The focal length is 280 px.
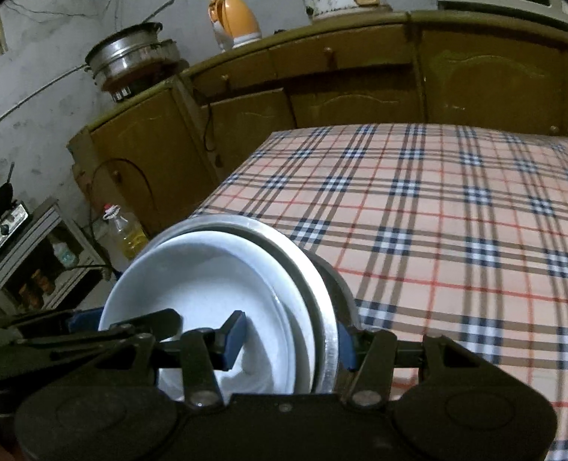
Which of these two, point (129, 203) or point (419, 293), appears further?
point (129, 203)

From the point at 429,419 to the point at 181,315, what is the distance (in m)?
0.155

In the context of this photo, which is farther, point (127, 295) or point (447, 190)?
point (447, 190)

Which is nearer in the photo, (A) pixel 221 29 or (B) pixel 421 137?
(B) pixel 421 137

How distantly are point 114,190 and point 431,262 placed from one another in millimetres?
1181

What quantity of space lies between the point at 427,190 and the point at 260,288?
11.31 inches

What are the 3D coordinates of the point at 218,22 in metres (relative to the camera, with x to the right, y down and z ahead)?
(-0.212, -0.694, 0.710)

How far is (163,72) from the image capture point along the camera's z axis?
0.951 metres

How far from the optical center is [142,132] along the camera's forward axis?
90.7 cm

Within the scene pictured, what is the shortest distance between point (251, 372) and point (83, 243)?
4.378ft

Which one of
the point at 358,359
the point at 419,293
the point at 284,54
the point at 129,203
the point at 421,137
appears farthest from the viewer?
the point at 129,203

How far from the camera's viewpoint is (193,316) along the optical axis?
0.521 ft

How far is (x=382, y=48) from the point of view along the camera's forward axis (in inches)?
20.28

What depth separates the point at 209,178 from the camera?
3.622 feet

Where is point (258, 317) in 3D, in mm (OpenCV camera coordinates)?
(-13, 45, 137)

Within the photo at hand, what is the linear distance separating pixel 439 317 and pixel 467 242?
9.8 centimetres

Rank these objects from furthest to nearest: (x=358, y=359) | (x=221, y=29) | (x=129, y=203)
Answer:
(x=129, y=203) → (x=221, y=29) → (x=358, y=359)

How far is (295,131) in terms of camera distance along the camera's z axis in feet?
2.011

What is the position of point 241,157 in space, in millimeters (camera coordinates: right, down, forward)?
(-157, -270, 996)

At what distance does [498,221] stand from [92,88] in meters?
2.281

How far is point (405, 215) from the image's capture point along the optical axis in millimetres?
303

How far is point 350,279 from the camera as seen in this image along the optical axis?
262mm

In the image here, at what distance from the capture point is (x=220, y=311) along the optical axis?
0.152 m
